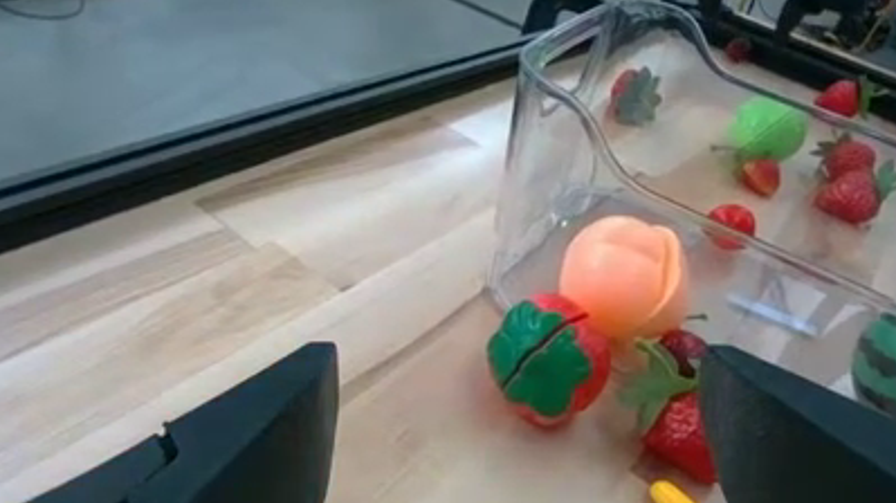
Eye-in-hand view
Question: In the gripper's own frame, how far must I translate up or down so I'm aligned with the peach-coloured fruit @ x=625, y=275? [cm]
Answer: down 4.8

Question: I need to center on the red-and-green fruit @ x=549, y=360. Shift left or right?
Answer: right

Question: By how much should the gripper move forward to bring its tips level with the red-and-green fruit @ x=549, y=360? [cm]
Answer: 13.7

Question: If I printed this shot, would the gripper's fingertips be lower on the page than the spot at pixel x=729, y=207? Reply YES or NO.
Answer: YES.

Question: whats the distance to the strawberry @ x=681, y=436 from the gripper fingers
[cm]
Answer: 18.8

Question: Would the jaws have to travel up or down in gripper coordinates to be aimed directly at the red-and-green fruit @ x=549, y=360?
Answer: down

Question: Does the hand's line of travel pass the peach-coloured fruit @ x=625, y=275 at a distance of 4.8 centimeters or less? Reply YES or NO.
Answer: NO.

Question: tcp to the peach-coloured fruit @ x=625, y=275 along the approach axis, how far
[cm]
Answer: 15.9

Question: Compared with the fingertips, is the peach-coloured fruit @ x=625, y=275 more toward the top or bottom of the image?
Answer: Top.

